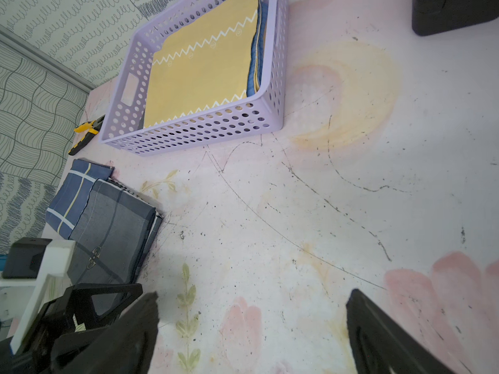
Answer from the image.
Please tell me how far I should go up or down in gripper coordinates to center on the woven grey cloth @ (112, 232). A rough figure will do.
down by 7 in

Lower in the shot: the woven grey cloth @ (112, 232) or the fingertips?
the fingertips

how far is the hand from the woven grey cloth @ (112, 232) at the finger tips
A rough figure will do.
16 in

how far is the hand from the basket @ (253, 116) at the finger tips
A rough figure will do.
8 in

